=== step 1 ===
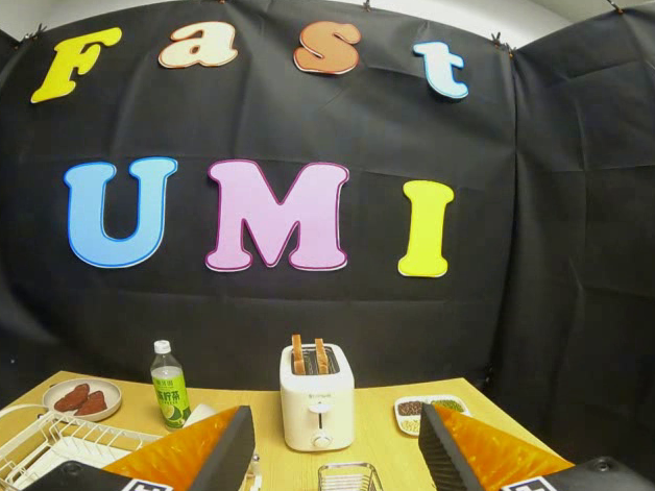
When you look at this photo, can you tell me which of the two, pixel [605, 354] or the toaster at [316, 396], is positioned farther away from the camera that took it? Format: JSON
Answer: {"result": "pixel [605, 354]"}
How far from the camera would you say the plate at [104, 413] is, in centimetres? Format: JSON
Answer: {"result_cm": 48.5}
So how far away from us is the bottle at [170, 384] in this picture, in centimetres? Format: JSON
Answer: {"result_cm": 49.4}
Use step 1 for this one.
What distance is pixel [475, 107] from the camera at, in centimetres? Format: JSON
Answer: {"result_cm": 94.3}
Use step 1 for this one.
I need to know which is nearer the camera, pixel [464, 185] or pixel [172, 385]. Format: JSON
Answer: {"result": "pixel [172, 385]"}
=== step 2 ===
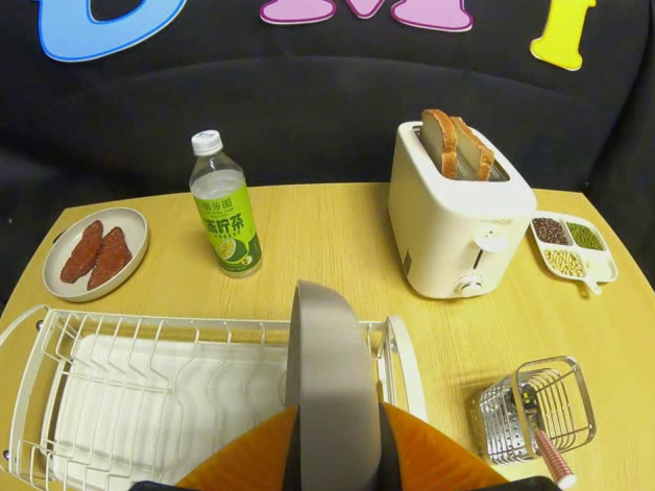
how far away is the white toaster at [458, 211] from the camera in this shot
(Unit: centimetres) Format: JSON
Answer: {"result_cm": 29.4}
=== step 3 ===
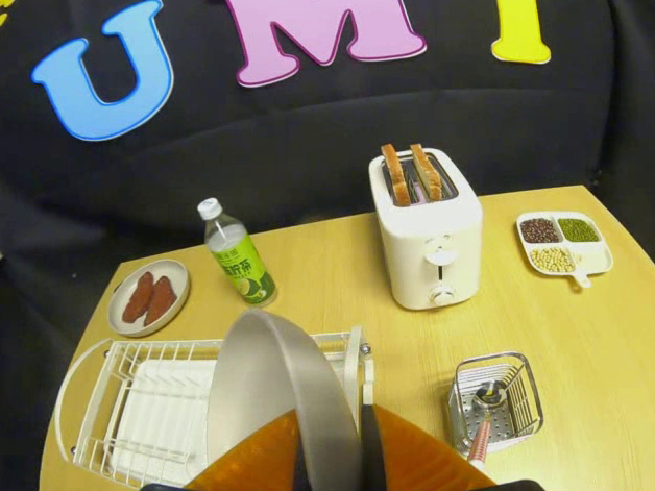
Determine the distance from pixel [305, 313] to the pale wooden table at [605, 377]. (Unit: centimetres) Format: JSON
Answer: {"result_cm": 43.7}
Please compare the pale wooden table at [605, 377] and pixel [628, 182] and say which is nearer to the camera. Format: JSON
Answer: {"result": "pale wooden table at [605, 377]"}
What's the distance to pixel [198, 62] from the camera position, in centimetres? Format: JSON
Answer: {"result_cm": 48.3}
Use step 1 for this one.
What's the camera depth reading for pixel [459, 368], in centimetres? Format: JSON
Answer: {"result_cm": 94.6}
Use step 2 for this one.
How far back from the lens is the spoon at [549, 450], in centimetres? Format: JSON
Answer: {"result_cm": 16.0}
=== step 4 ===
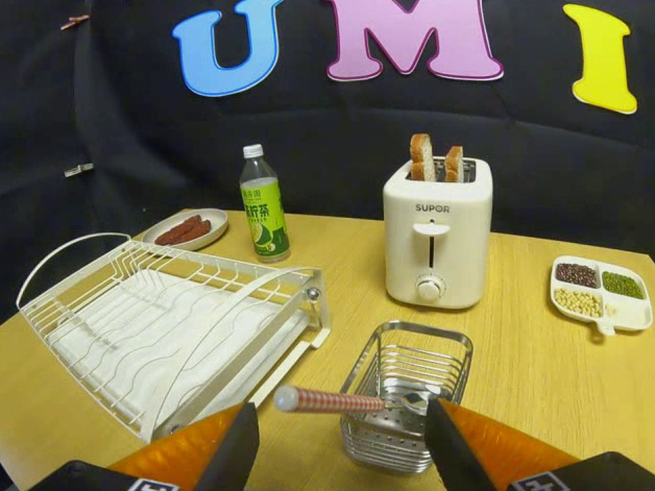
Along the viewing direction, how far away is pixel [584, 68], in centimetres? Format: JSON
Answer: {"result_cm": 43.5}
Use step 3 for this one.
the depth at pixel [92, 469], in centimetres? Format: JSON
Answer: {"result_cm": 30.6}
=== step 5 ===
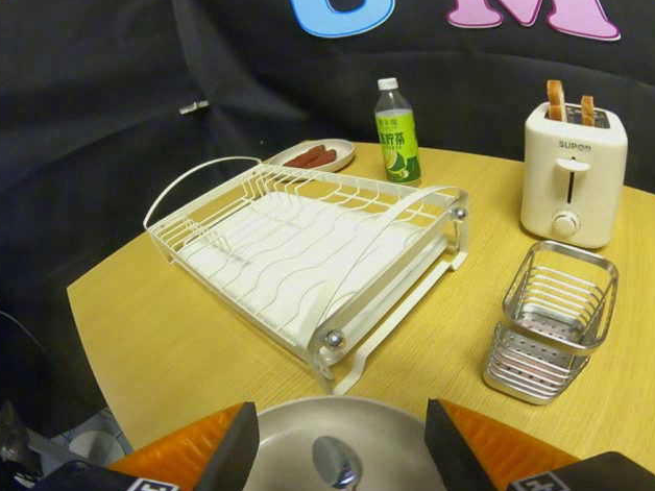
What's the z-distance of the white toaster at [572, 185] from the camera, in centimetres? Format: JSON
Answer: {"result_cm": 29.5}
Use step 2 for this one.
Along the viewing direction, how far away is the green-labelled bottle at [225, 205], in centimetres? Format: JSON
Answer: {"result_cm": 33.3}
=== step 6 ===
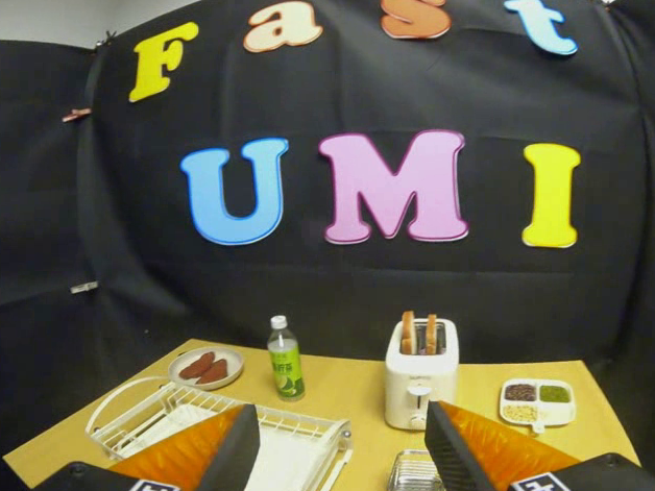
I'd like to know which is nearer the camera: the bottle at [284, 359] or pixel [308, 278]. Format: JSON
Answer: {"result": "bottle at [284, 359]"}
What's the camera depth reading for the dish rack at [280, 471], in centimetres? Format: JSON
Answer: {"result_cm": 41.6}
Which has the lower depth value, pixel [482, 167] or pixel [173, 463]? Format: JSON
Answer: {"result": "pixel [173, 463]"}
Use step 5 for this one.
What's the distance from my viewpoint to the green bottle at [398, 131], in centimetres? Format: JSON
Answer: {"result_cm": 47.8}
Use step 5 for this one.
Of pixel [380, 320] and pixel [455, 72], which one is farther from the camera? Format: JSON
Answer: {"result": "pixel [455, 72]"}
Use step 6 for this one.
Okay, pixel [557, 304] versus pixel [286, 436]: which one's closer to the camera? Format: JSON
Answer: {"result": "pixel [286, 436]"}
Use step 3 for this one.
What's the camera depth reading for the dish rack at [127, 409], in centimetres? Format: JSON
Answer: {"result_cm": 39.1}
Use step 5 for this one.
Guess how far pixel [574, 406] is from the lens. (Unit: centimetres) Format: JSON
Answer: {"result_cm": 18.4}
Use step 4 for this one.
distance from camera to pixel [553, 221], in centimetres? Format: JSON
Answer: {"result_cm": 61.7}
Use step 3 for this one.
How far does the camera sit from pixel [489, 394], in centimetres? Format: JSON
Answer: {"result_cm": 30.2}
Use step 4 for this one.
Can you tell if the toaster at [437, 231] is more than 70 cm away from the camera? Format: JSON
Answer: {"result": false}
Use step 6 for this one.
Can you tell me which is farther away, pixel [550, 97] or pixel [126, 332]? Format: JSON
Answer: {"result": "pixel [126, 332]"}
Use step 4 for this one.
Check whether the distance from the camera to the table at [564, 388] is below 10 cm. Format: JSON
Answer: {"result": false}
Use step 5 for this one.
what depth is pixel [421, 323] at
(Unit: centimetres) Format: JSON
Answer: {"result_cm": 30.9}
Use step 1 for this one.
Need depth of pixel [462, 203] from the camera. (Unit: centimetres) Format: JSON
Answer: {"result_cm": 93.2}
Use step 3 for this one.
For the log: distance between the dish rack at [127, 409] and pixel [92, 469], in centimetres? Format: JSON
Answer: {"result_cm": 14.6}
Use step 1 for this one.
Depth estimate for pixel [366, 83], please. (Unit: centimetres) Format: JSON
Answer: {"result_cm": 85.4}
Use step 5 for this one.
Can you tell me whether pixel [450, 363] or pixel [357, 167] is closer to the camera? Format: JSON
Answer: {"result": "pixel [450, 363]"}
